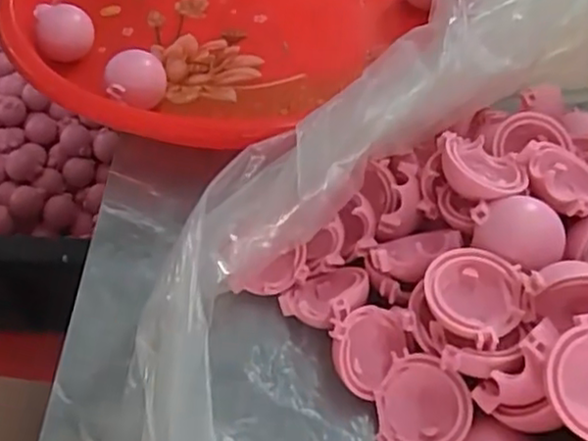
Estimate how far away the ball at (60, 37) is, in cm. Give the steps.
Edges: (34, 32), (95, 32)
Actual size: about 3.1 cm
Size in pixels = 95 - 34 = 61 px
Focal length: about 680 px
Depth = focal length * actual size / size in pixels = 680 * 3.1 / 61 = 34.6 cm
